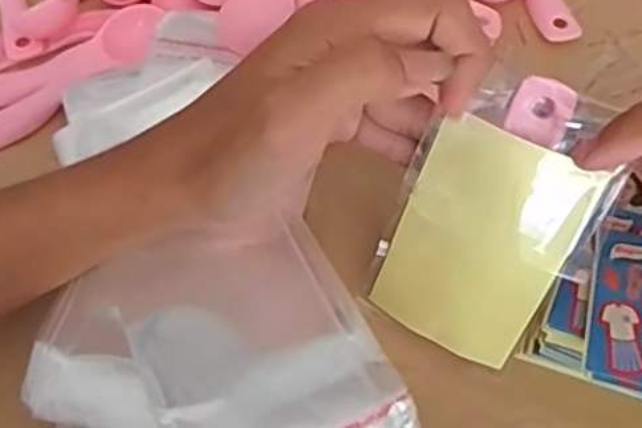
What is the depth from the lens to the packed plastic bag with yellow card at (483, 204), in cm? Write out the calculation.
Edge pixels: (573, 89), (411, 331)
Physical size parallel to the image plane: about 10.8 cm
Size in pixels = sqrt((573 - 411)^2 + (331 - 89)^2) = 291 px
Focal length: about 750 px
Distance from the camera = focal length * physical size / size in pixels = 750 * 10.8 / 291 = 27.8 cm
